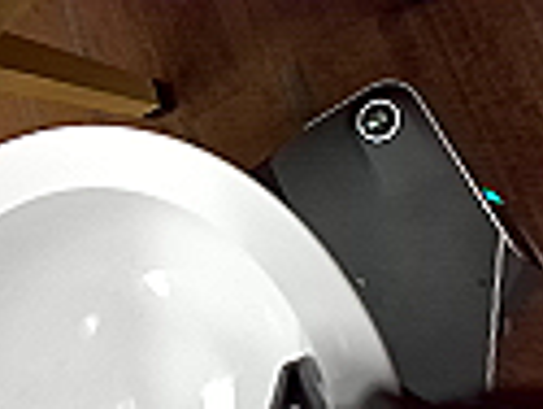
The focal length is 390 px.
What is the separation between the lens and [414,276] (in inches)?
18.73

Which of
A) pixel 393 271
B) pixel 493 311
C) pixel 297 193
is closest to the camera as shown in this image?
pixel 493 311

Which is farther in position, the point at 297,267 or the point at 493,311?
the point at 493,311

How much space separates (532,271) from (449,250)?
0.311 ft

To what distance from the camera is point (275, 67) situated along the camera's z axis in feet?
2.87

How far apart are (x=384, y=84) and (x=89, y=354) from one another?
45.9 cm

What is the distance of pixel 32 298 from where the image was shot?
0.17m

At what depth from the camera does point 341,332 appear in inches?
5.29

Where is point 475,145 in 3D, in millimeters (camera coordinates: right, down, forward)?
(364, -105, 702)

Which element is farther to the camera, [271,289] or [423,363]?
[423,363]

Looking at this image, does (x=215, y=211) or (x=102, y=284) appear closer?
(x=215, y=211)

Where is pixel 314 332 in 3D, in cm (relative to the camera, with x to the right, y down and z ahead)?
(1.5, 4.5, 13.8)

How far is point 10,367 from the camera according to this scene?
16.8 centimetres

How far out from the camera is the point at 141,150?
149 mm

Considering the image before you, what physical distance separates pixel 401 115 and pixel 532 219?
0.36m

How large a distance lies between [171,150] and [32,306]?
3.90 inches

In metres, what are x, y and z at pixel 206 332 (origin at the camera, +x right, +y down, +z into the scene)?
(-0.029, 0.058, 0.177)

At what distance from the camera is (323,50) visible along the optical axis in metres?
0.82

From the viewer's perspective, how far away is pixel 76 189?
0.16 meters

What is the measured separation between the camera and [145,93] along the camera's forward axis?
0.93m

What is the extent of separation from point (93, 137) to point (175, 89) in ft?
3.04

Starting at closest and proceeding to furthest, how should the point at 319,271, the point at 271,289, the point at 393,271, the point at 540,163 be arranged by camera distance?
the point at 319,271 → the point at 271,289 → the point at 393,271 → the point at 540,163

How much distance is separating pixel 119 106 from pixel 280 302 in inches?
33.98
